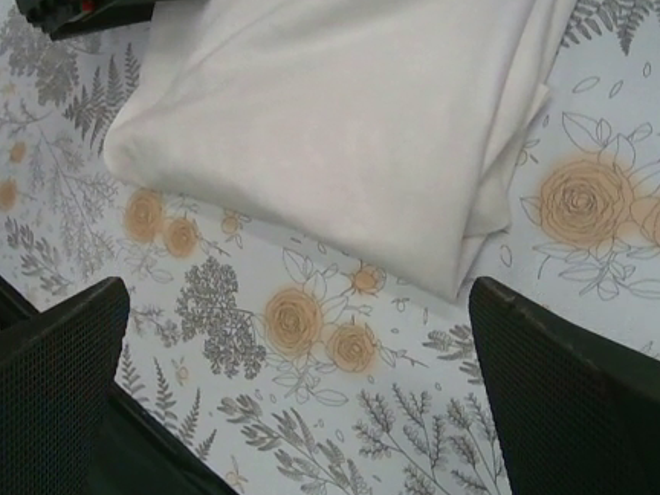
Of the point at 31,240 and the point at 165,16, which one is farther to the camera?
the point at 31,240

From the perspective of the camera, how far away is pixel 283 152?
32.6cm

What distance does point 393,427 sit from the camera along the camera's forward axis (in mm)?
322

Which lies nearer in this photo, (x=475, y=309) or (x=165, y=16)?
(x=475, y=309)

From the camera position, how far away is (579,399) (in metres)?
0.09

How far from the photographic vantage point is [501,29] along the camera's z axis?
29.8 cm

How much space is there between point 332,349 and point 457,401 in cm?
7.5

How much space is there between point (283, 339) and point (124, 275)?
14.4 centimetres

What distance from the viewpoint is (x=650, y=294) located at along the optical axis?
10.61 inches

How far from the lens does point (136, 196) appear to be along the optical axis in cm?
43.2

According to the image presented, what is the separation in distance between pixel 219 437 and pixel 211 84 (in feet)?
0.71

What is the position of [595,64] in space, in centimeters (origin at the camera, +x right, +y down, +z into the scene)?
(12.7, -8.8, 28.8)

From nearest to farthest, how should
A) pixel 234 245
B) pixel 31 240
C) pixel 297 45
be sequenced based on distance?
1. pixel 297 45
2. pixel 234 245
3. pixel 31 240

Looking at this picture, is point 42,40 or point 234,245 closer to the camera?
point 234,245

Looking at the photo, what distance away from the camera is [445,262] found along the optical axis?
0.28 metres

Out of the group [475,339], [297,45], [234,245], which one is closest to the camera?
[475,339]

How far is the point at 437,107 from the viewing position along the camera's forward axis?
0.965 feet

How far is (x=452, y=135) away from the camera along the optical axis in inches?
11.18

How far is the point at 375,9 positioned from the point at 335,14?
2.3 cm

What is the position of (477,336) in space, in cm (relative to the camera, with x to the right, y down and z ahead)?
(3.5, 2.1, 14.7)

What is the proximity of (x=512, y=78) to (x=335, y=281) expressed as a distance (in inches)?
5.66

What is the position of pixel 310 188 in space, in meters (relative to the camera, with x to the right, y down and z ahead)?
(-0.010, -0.031, 0.315)

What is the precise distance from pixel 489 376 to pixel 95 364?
85mm
